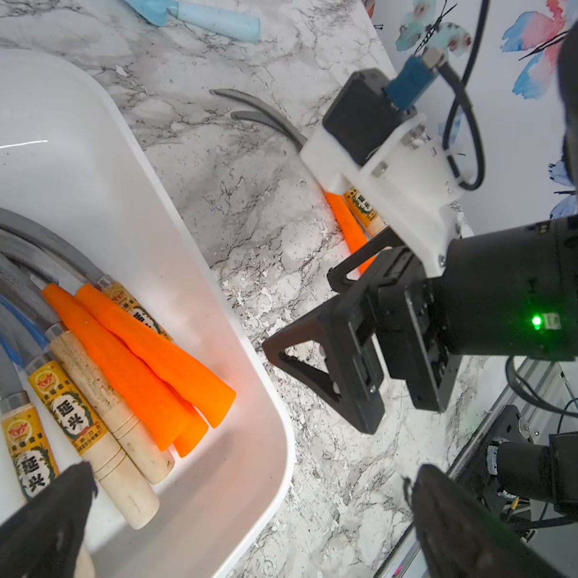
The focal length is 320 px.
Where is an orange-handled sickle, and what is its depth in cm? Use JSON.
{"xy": [156, 406], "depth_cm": 24.3}
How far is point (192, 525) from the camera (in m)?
0.25
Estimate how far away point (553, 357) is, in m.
0.12
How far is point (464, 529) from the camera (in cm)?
6.4
